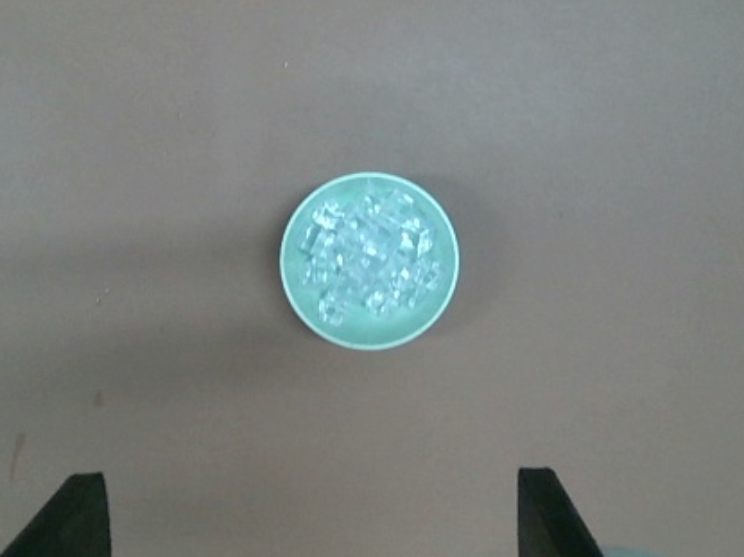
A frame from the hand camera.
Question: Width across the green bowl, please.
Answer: About 136 millimeters, judging by the image.

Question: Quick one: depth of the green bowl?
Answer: Around 545 millimeters.

